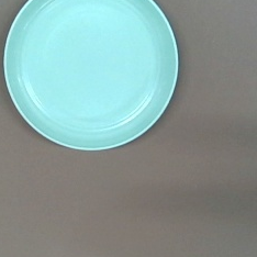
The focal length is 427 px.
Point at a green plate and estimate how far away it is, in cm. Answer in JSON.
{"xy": [91, 61], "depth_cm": 50.2}
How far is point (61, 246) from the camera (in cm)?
57.9
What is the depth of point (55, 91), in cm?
51.0
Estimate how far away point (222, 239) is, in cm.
57.6
